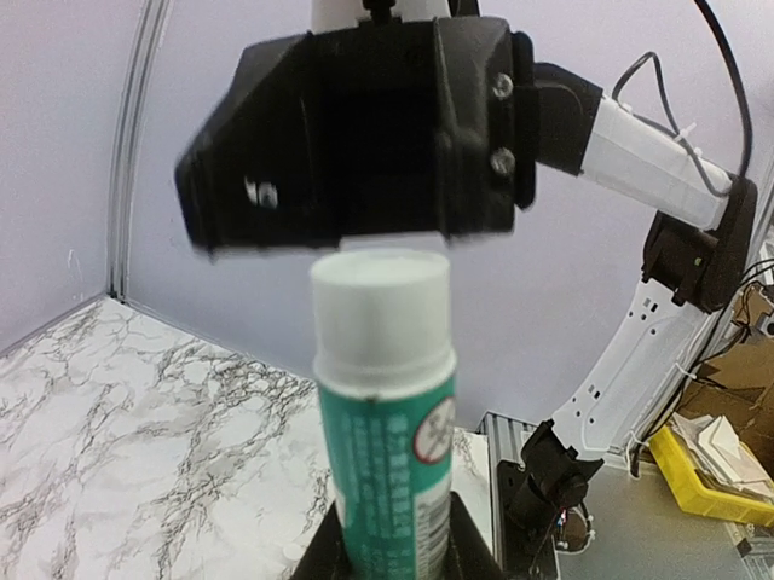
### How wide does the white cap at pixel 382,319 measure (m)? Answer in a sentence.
The real-world width of the white cap at pixel 382,319 is close to 0.015 m.

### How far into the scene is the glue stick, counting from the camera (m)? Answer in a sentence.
The distance from the camera to the glue stick is 0.044 m.

